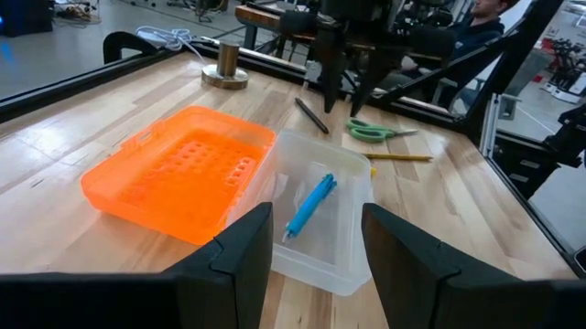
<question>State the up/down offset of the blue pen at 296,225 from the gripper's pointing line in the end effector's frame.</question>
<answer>11 centimetres down</answer>
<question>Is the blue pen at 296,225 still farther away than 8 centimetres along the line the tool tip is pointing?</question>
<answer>Yes</answer>
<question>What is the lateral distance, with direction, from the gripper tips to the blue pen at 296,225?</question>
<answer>1 centimetre to the left</answer>
